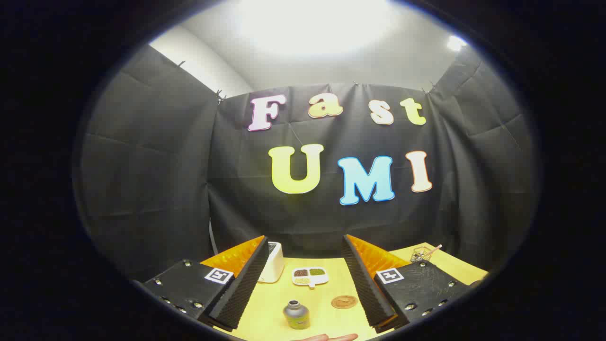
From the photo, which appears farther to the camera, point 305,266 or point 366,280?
point 305,266

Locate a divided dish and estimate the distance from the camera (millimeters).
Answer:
[310, 275], 544 millimeters

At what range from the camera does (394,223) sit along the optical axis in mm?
761

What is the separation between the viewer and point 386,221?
76.6cm

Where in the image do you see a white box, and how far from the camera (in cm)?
(273, 262), 50.1 cm

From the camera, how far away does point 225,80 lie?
4.613ft

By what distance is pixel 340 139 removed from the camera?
0.860m

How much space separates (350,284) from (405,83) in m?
2.661

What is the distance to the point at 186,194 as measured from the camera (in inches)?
26.81

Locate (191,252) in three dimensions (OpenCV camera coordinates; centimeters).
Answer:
(-66.9, 50.7, 60.4)

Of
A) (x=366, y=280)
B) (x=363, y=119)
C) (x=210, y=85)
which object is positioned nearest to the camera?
(x=366, y=280)

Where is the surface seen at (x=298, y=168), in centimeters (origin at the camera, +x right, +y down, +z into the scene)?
(-4.7, -4.8, 84.3)

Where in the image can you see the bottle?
(297, 315)

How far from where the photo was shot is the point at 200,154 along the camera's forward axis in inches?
31.92

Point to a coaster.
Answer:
(344, 301)

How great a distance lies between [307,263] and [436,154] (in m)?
1.154

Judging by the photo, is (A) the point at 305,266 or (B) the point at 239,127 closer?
(A) the point at 305,266

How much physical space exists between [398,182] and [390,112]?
21.99 inches

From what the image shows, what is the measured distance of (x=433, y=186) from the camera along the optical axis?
77.2 centimetres

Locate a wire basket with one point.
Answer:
(423, 253)

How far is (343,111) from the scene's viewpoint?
2.952ft

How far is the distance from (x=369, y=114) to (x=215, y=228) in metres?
1.310
